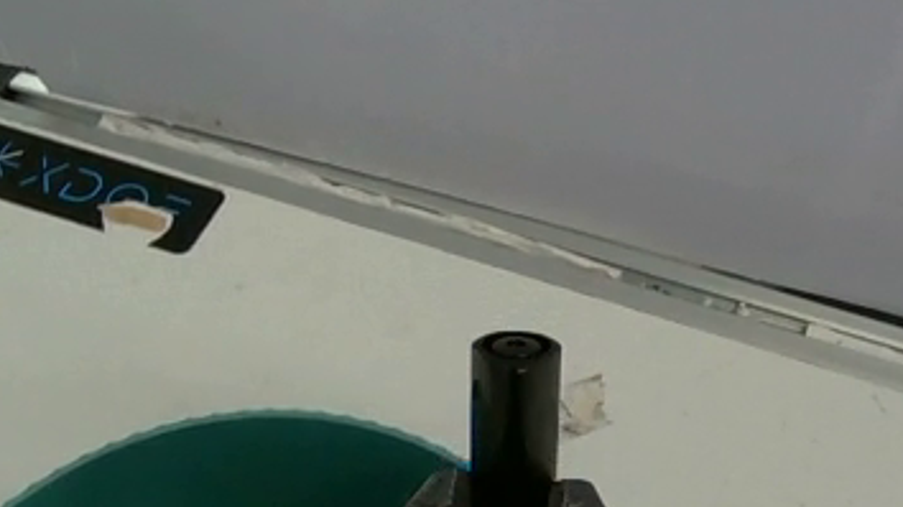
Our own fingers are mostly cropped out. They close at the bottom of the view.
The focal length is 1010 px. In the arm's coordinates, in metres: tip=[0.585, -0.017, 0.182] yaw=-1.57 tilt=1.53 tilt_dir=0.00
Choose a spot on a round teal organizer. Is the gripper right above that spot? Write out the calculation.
Round teal organizer: at (266, 500)
Spot straight below the gripper: (513, 501)
Offset right in the picture ≈ -0.054 m
Offset up in the picture ≈ 0.047 m
Picture right, in the arm's axes = (cos(yaw), sin(yaw)) = (cos(-1.57), sin(-1.57)) = (0.001, -1.000)
Picture up, in the arm's axes = (-sin(yaw), cos(yaw)) = (1.000, 0.001)
Move = offset right * picture right + offset up * picture up = -0.054 * (0.001, -1.000) + 0.047 * (1.000, 0.001) = (0.047, 0.054) m
New position = tip + move = (0.585, -0.017) + (0.047, 0.054) = (0.632, 0.037) m
Distance to move = sqrt(0.047^2 + 0.054^2) = 0.072 m
Lined up (within 0.02 m)? 0.072 >= 0.02, so no
